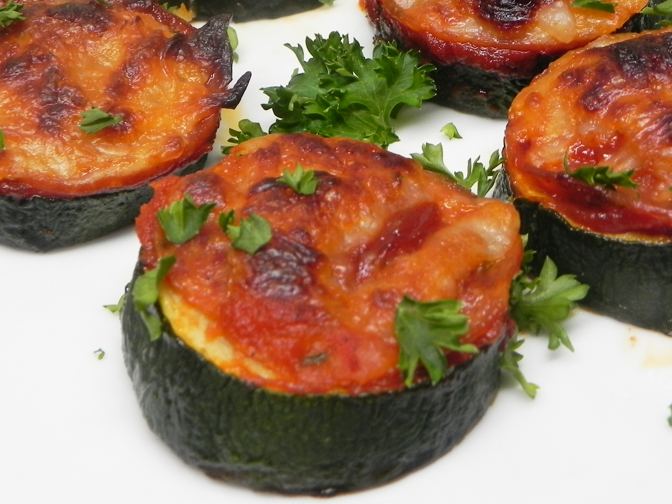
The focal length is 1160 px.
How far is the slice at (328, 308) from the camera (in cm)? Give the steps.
Edge pixels: (121, 323), (515, 323)
Actual span: about 5.7 cm
Span in the image = 515 - 121 = 394 px
Depth = focal length * actual span / span in the image = 1160 * 5.7 / 394 = 16.8 cm
